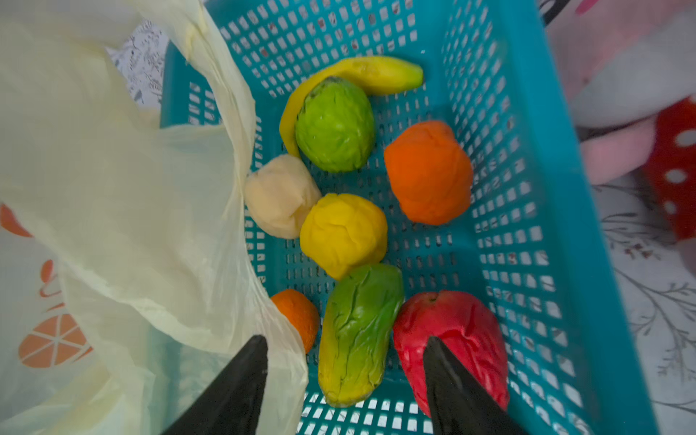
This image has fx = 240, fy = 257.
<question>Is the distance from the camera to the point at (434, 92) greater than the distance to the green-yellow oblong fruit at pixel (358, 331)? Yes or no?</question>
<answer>yes</answer>
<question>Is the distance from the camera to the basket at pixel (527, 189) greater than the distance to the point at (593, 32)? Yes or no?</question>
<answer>no</answer>
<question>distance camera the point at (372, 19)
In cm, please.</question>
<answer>roughly 21.1 centimetres</answer>
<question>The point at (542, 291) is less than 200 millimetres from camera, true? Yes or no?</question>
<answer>yes</answer>
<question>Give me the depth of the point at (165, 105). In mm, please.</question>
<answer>roughly 206 millimetres</answer>
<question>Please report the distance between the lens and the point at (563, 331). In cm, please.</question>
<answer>roughly 10.1 centimetres</answer>
